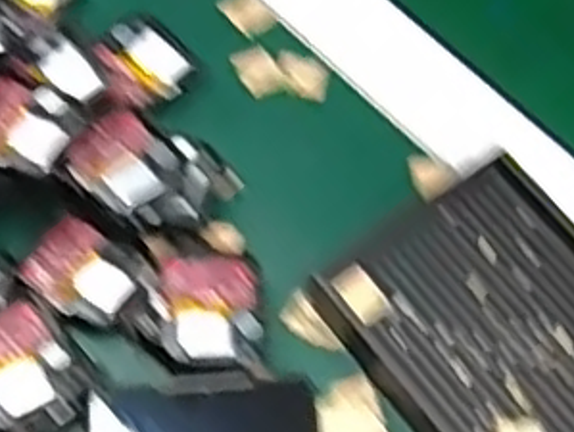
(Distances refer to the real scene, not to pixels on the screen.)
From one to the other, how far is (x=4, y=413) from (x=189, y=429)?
61 millimetres

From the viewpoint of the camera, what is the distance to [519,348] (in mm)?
380

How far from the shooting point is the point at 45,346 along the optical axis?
372mm

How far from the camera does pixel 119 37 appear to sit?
0.447 metres

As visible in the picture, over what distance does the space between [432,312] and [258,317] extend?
0.062 meters

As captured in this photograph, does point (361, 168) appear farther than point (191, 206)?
Yes

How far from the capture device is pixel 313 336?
397mm

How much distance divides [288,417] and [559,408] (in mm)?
93

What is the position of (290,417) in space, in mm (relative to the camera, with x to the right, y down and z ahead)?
(1, 69, 373)

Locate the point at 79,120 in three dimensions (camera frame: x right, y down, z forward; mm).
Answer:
(-75, -34, 402)

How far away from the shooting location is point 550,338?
382 mm

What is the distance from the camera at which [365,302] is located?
1.273 feet

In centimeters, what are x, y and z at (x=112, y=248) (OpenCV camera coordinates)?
(-6.4, 1.2, 40.6)

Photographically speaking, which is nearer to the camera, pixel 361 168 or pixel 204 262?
pixel 204 262

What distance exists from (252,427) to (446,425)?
66 mm

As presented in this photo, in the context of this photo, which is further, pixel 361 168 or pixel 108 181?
pixel 361 168

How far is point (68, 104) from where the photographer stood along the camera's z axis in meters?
0.401

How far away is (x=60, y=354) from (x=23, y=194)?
0.062 meters

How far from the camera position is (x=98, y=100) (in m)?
0.411

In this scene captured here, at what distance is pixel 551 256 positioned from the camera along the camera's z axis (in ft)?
1.306

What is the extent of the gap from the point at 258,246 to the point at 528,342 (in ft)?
0.390
